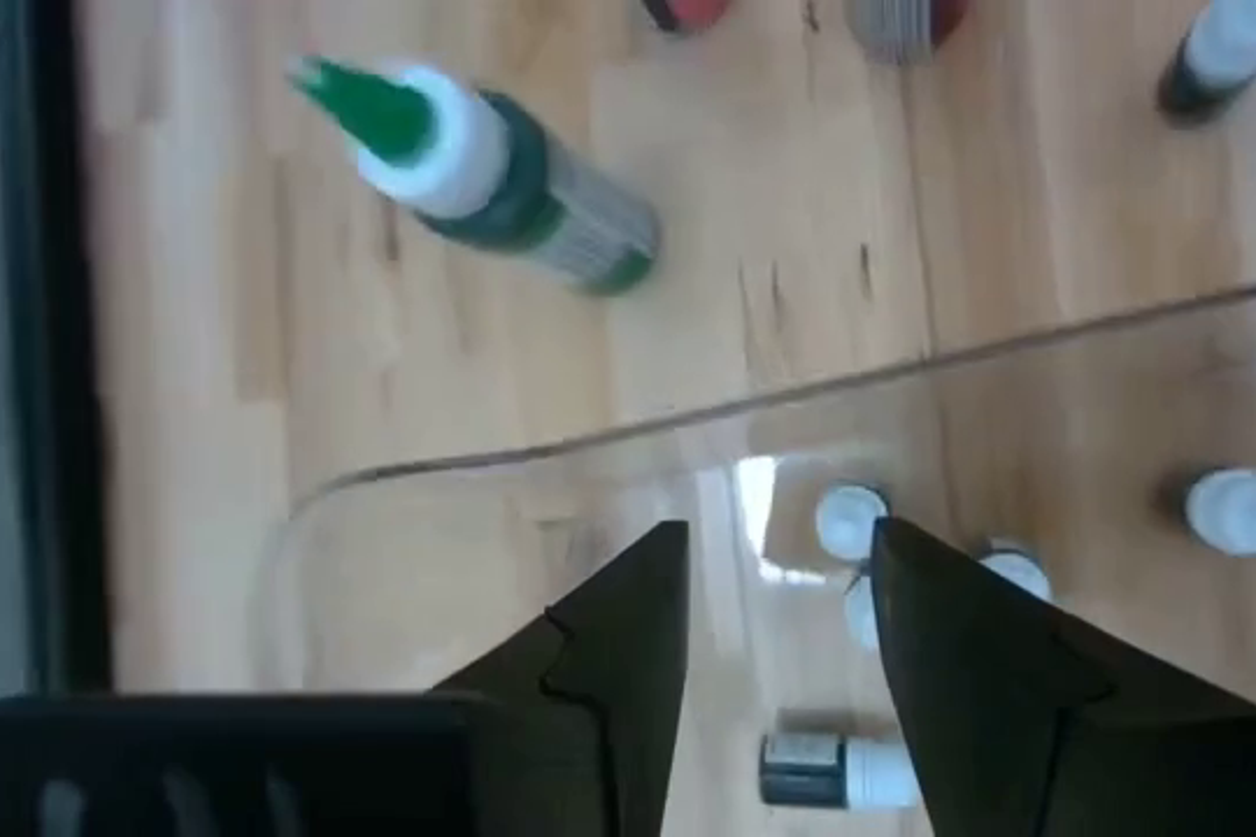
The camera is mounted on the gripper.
Prompt: Wider than 2 inches? I mean the small bottle @ (461, 154).
Response: Nope.

Prompt: At what distance from the camera does the small bottle @ (461, 154) appear, in inches?
Response: 5.8

